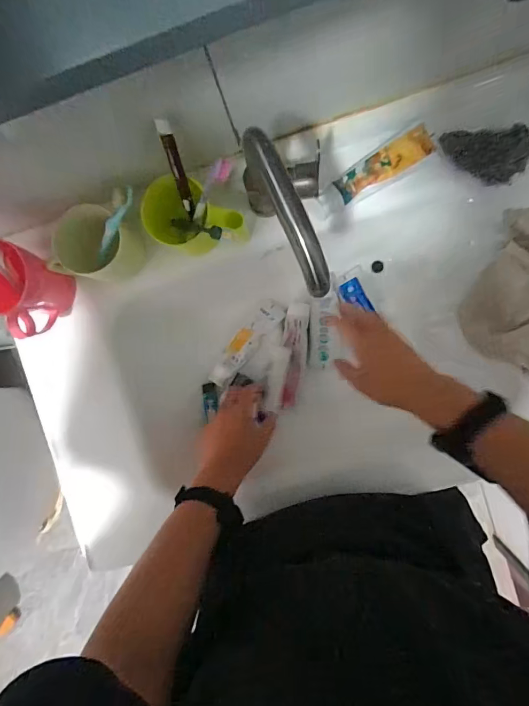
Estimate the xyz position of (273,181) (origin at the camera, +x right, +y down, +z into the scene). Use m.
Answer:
(0.007, -0.138, 0.328)

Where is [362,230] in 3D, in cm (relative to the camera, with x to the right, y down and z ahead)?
(15.4, -19.2, 64.0)

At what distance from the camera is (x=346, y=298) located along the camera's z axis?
0.664m

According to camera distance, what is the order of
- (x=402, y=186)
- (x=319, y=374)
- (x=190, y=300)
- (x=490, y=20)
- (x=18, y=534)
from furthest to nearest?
(x=18, y=534) > (x=319, y=374) > (x=190, y=300) > (x=402, y=186) > (x=490, y=20)

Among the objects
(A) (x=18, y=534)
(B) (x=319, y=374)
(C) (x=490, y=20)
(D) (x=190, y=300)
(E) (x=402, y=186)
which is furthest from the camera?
(A) (x=18, y=534)

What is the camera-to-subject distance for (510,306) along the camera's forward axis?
0.528 m

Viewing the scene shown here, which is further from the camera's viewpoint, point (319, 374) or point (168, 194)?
point (319, 374)

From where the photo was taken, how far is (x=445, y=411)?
43.5 centimetres

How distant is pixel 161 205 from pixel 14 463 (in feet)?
3.995

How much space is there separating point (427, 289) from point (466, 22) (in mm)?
325

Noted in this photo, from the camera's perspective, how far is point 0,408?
4.148ft

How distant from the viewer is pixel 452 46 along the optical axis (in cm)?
48.4

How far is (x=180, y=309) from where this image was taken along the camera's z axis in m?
0.666

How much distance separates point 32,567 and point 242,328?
1.433 metres

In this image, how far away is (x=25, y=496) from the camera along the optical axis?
1.381 m

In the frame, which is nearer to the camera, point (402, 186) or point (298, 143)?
point (298, 143)

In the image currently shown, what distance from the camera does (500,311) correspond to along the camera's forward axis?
0.535 metres

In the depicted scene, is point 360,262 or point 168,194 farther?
point 360,262

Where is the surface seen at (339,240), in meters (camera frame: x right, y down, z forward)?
(0.122, -0.182, 0.661)

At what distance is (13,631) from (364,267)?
5.986ft

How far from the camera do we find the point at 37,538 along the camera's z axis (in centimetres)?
144.5

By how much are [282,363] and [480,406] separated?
1.008 ft

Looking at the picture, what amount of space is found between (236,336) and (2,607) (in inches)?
60.72
